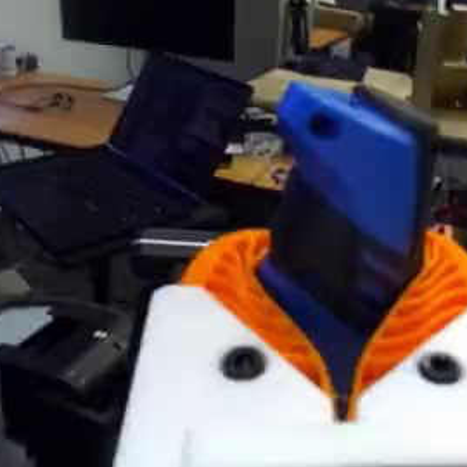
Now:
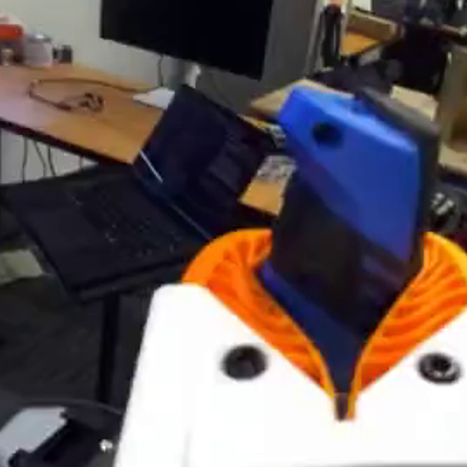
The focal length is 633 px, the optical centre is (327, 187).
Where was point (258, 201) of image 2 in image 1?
[243, 176]
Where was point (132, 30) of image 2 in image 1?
[94, 27]
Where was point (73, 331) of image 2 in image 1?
hidden
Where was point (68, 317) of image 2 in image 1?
hidden
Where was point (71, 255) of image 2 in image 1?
[51, 223]
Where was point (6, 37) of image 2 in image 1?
out of view
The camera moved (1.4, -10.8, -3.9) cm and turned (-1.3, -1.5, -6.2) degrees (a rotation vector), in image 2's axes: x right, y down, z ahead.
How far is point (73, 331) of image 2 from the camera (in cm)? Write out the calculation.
Match in image 1: hidden, so can't triangulate
Estimated depth ≈ 203.4 cm
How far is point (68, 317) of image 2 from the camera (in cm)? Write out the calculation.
Match in image 1: hidden, so can't triangulate
Estimated depth ≈ 208.9 cm
